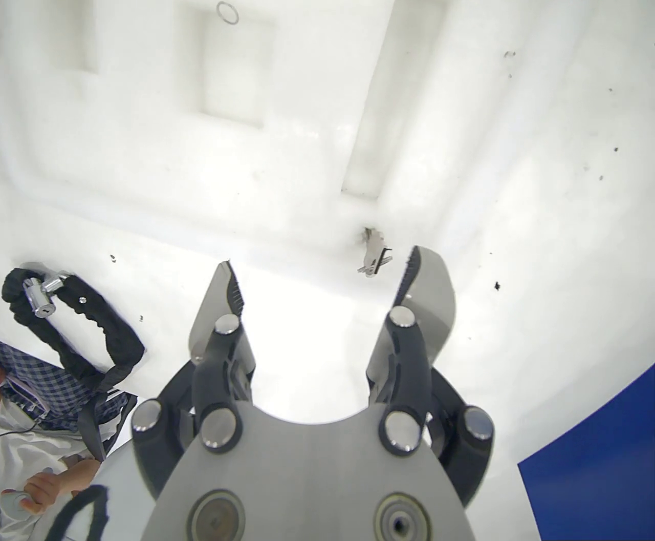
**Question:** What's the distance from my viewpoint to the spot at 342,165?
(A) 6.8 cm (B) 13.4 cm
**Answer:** B

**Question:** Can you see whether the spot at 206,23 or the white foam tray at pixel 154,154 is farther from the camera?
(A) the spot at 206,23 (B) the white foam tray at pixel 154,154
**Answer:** B

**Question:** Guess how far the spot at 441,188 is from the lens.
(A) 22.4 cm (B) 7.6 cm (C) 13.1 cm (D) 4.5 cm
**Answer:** C

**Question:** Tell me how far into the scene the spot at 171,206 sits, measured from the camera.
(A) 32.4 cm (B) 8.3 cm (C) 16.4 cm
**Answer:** C

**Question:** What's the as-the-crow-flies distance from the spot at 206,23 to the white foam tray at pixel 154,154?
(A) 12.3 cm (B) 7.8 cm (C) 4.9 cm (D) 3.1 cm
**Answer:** B

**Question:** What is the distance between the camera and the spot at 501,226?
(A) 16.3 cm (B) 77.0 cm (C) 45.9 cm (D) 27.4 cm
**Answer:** A

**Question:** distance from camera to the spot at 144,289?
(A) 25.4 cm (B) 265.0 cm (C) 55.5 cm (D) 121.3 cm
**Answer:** A

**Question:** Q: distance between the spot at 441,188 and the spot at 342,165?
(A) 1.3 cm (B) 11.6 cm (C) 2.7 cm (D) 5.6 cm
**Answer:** D

